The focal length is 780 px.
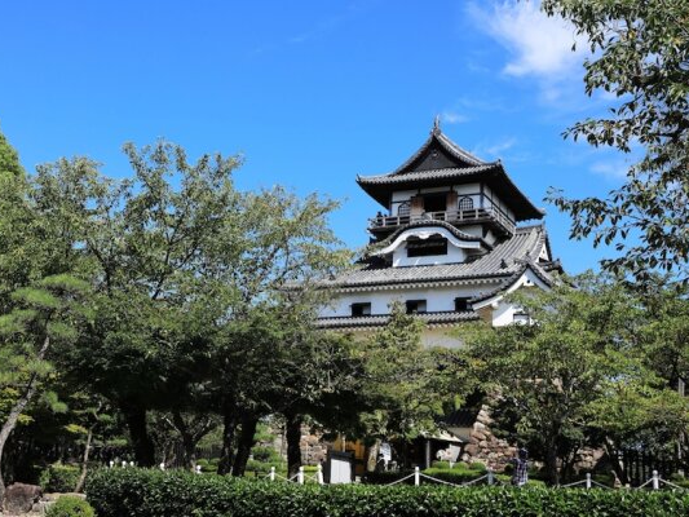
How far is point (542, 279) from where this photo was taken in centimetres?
3298

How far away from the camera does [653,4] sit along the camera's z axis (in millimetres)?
8362

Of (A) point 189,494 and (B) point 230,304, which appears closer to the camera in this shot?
(A) point 189,494

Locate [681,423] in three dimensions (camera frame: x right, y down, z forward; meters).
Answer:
(8.70, 4.25, 20.34)

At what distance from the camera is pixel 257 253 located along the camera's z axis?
18.6 metres

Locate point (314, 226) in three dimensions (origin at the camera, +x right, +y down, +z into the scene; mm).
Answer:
(-722, -768, 19008)

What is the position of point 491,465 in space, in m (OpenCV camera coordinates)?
(5.92, 8.34, 31.59)

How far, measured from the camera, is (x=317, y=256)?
18665 mm

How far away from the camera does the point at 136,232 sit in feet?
59.9

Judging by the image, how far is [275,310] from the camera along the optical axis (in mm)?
17607

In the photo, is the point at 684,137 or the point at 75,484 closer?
the point at 684,137

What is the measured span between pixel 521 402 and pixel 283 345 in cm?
580

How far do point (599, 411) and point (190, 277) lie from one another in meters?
9.86

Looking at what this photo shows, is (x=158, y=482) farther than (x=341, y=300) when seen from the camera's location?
No

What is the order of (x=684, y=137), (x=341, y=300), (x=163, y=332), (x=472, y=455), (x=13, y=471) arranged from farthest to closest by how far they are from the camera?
(x=341, y=300) → (x=472, y=455) → (x=13, y=471) → (x=163, y=332) → (x=684, y=137)

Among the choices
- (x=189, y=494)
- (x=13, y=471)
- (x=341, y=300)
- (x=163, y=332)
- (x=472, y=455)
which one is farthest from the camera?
(x=341, y=300)

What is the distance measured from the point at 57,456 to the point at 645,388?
2555cm

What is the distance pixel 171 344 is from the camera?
54.9 ft

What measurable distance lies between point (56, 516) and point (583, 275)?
1484 cm

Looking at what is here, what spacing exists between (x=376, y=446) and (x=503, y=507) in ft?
80.4

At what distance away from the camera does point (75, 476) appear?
29.4 meters

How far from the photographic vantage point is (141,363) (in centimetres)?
1681

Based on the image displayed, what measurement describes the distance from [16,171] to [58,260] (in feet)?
50.6
